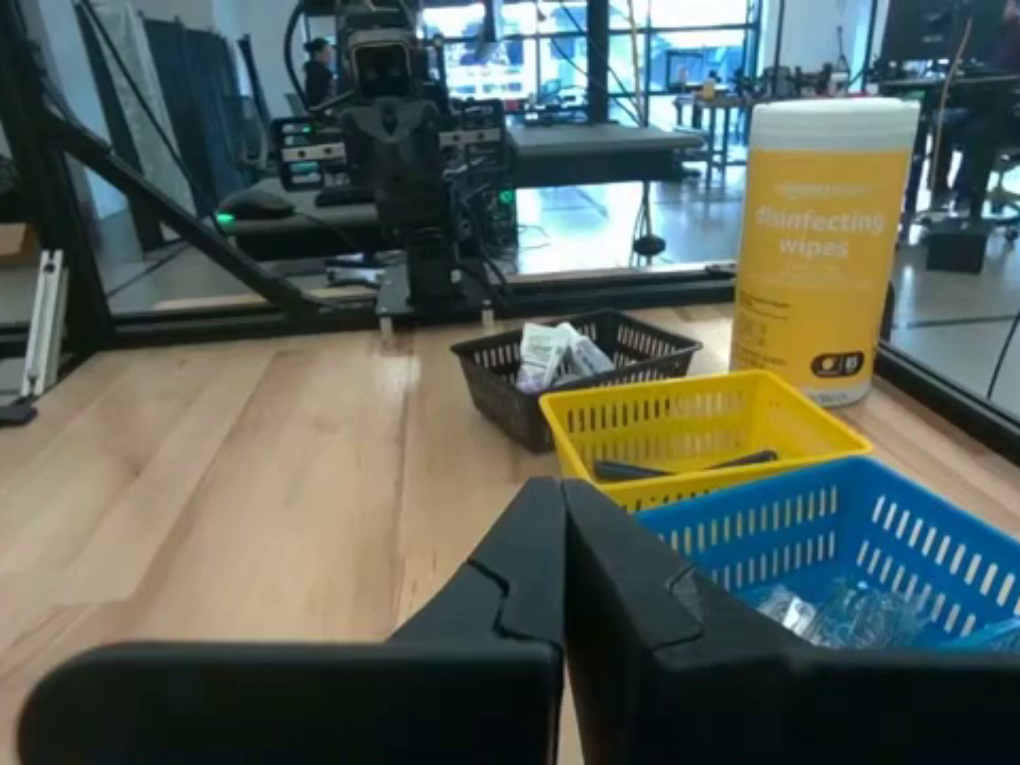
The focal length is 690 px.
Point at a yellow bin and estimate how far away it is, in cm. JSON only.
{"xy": [681, 426], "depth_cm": 44.2}
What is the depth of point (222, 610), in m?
0.346
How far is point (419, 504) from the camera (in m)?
0.426
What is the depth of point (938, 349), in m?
2.533
